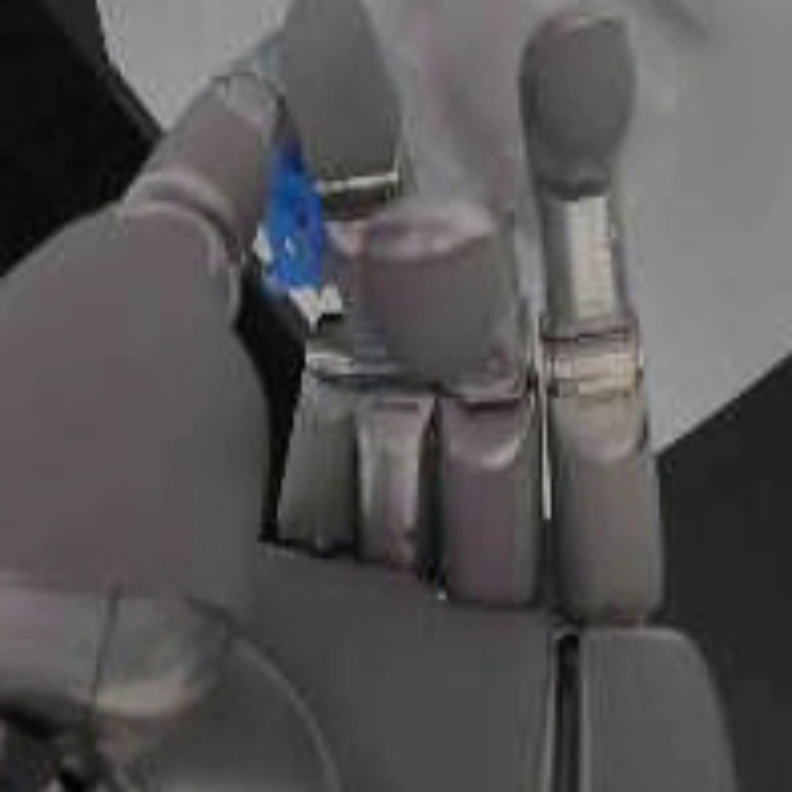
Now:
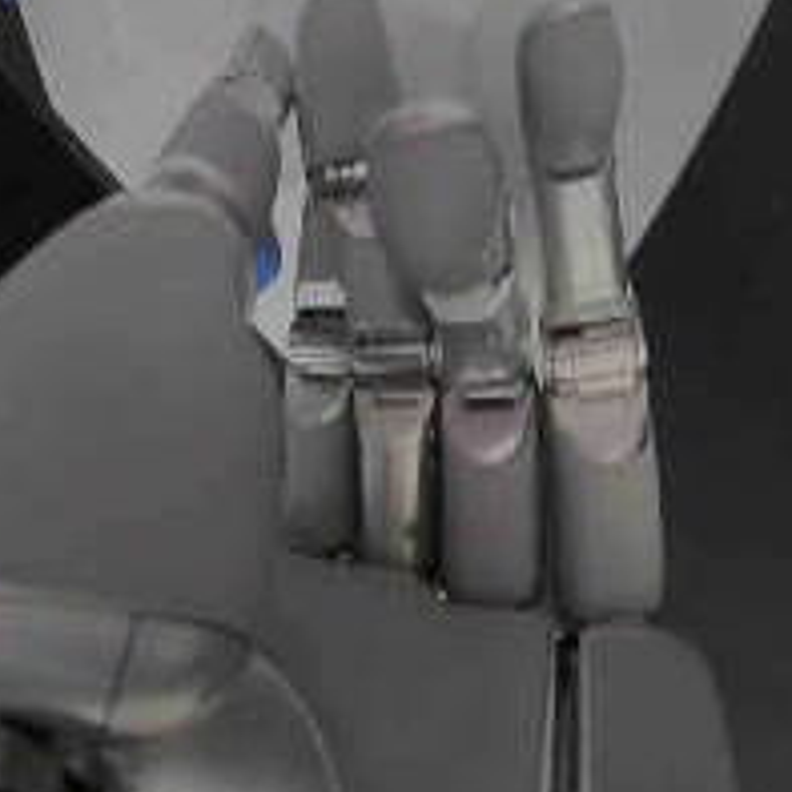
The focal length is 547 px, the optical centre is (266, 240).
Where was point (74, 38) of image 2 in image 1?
out of view
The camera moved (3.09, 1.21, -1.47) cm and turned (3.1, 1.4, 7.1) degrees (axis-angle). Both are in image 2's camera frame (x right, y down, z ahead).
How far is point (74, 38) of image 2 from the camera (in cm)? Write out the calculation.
Same point in image 1: out of view, so can't triangulate
Depth ≈ 28.5 cm
